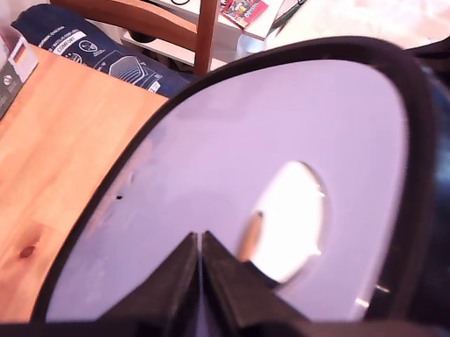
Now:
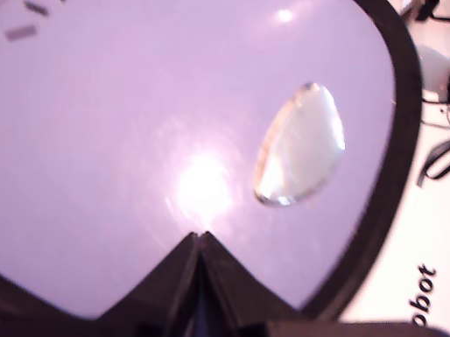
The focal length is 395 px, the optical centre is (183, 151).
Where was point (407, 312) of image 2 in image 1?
out of view
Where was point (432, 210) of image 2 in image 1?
out of view
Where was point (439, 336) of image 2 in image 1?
on the gripper
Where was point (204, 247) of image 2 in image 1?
on the gripper
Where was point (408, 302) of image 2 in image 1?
out of view
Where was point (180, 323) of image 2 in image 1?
on the gripper
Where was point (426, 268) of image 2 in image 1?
out of view
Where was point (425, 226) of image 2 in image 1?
out of view
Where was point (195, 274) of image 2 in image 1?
on the gripper
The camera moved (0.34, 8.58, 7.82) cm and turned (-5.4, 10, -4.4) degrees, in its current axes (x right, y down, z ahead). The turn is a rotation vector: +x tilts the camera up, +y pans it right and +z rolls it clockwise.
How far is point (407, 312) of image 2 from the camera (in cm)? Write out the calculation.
Same point in image 1: out of view, so can't triangulate
Estimated depth ≈ 36.6 cm
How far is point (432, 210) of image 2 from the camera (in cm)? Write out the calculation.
Same point in image 1: out of view, so can't triangulate
Estimated depth ≈ 40.8 cm
